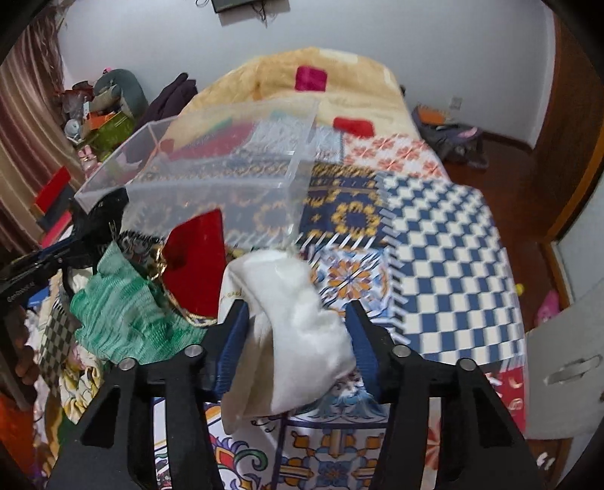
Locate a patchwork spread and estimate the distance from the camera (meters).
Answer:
[433,245], 0.177 meters

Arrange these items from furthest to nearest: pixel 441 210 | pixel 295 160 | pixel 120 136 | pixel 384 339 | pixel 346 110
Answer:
1. pixel 120 136
2. pixel 346 110
3. pixel 441 210
4. pixel 295 160
5. pixel 384 339

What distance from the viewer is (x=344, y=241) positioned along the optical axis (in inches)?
7.45

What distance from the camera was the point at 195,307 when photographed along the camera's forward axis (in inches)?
6.26

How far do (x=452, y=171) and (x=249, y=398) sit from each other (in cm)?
136.8

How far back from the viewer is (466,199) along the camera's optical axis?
8.04 inches

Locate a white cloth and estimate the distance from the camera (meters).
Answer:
[298, 323], 0.095 meters

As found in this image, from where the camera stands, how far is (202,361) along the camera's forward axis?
69 millimetres

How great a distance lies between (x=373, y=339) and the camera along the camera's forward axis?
0.081 m

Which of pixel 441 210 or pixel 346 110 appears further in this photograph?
pixel 346 110

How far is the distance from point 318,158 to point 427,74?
4.550ft

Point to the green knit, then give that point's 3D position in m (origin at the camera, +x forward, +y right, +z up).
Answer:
(120, 316), at (0.111, -0.109, -0.042)

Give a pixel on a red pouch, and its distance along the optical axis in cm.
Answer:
[196,256], 16.2 cm

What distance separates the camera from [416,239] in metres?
0.183

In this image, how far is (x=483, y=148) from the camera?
923 mm

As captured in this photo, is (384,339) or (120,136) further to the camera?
(120,136)

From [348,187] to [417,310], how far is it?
0.137m

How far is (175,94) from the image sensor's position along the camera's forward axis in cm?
66.6

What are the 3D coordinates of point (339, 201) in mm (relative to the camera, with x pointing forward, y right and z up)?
(215, 42, 47)

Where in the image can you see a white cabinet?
(566, 357)

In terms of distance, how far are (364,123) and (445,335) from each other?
442 mm

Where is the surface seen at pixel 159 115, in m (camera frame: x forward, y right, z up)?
(0.634, -0.491, 0.486)
